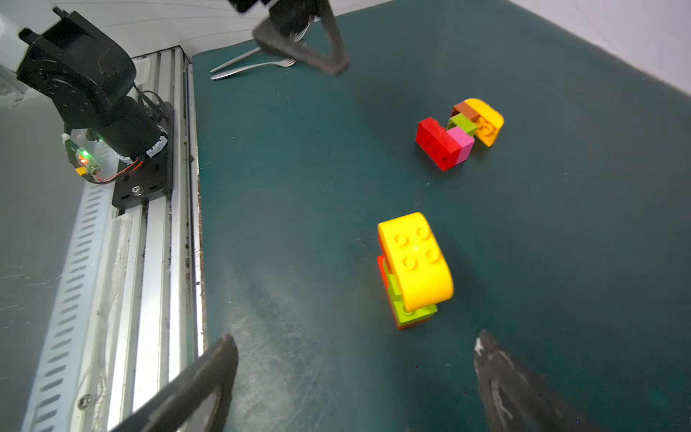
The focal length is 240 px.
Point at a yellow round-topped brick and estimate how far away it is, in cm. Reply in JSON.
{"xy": [416, 260], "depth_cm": 17.3}
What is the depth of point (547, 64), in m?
0.43
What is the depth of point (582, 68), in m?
0.41
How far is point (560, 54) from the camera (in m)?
0.44
